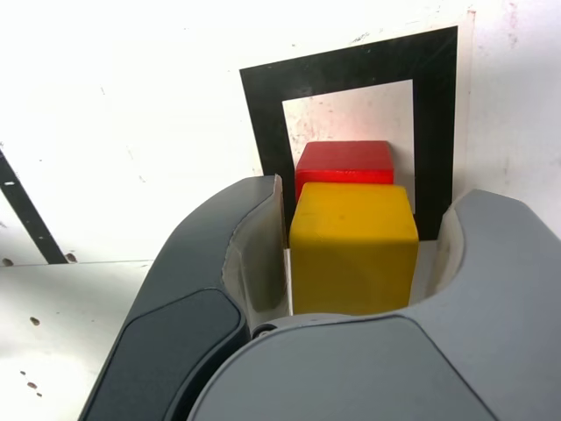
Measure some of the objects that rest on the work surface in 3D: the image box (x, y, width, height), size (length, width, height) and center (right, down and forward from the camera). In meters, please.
- red block: [295, 141, 99, 59], [0.040, 0.012, 0.038], [0.030, -0.023, 0.160] m

